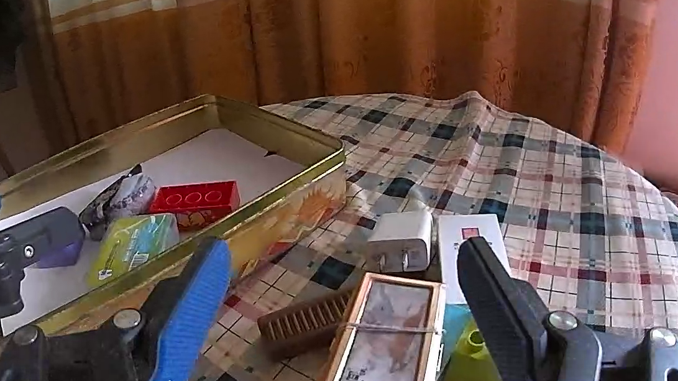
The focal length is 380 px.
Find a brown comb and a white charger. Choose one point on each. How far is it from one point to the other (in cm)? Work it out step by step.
Brown comb: pixel (305, 325), depth ≈ 18.1 cm
White charger: pixel (398, 244), depth ≈ 20.7 cm
Difference across the image ≈ 6.3 cm
Depth difference = 20.7 − 18.1 = 2.6 cm
Straight-line distance = √(difference across the image² + depth difference²) = √(6.3² + 2.6²) = 6.8 cm
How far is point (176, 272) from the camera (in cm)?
17.9
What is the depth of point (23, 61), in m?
1.22
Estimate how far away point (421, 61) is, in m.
0.68
